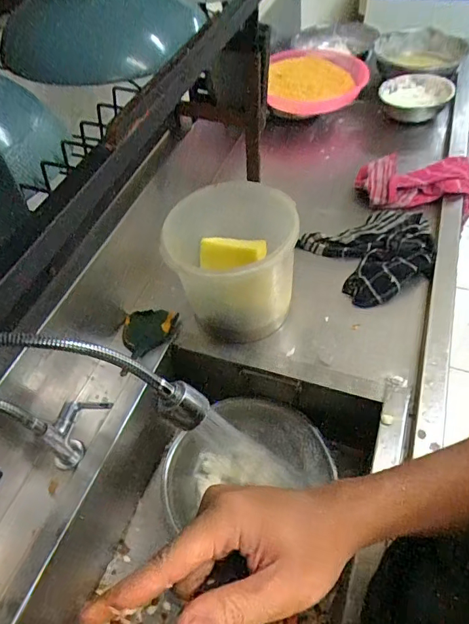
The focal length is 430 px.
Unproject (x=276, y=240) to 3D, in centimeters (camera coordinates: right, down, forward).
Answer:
(7.3, -12.7, 75.9)

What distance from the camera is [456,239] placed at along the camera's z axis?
2.588 feet

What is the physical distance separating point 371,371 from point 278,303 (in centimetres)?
18.1

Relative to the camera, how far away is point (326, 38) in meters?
1.45

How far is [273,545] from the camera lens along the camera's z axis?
0.24 metres

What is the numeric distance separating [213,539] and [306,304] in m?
0.58

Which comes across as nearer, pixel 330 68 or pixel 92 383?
pixel 92 383

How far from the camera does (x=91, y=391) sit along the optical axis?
720mm

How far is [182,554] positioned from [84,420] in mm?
489

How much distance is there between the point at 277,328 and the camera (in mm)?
763

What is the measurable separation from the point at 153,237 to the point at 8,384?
0.38 metres

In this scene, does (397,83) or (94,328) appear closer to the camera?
(94,328)

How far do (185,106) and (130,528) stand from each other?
32.73 inches

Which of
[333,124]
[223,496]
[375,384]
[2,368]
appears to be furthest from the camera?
[333,124]

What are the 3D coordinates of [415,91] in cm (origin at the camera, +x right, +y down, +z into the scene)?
(51.6, -63.0, 122.6)

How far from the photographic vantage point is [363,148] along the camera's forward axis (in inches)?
45.05

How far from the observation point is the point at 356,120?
3.888 ft

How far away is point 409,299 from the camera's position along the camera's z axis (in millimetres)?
747

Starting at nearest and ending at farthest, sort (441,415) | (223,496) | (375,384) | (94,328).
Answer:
(223,496) < (441,415) < (375,384) < (94,328)

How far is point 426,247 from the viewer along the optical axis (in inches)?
31.05

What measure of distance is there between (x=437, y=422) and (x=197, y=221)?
509 millimetres

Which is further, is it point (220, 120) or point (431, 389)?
point (220, 120)

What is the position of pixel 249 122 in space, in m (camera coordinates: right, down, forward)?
(0.030, -0.392, 0.889)
